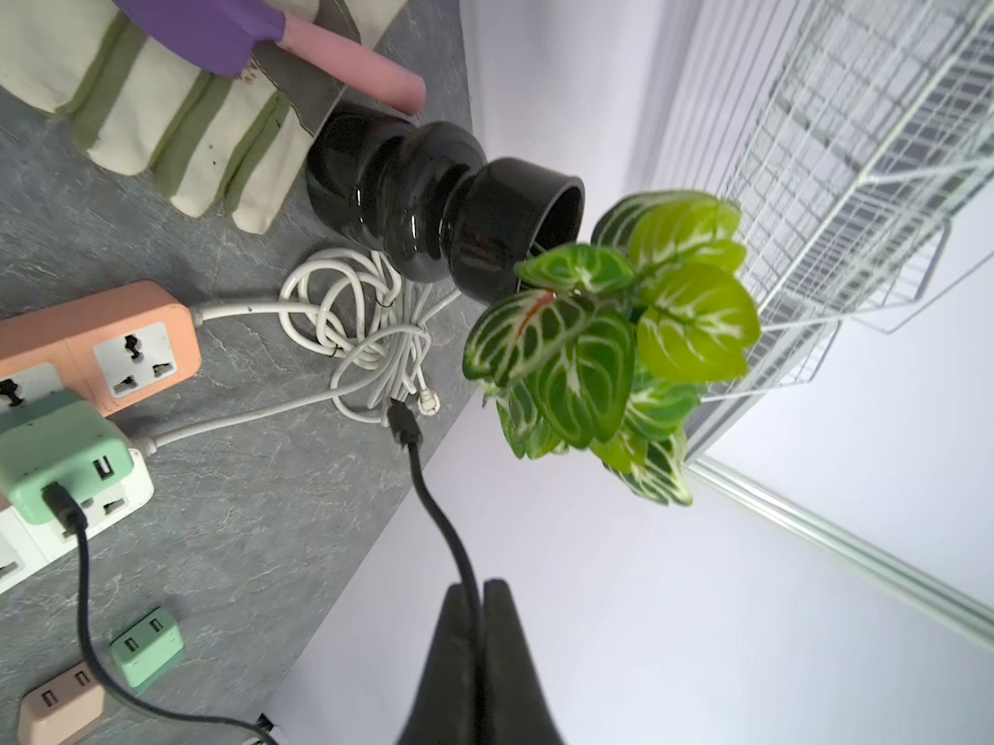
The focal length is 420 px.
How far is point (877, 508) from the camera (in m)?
0.591
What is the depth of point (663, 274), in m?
0.151
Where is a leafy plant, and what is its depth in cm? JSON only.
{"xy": [594, 355], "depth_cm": 16.8}
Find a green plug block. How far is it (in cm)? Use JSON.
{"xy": [147, 650], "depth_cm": 32.9}
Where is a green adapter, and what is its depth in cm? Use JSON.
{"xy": [48, 443], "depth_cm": 17.7}
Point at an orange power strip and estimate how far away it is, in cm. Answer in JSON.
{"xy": [110, 345], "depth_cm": 21.1}
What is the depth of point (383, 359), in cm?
43.6
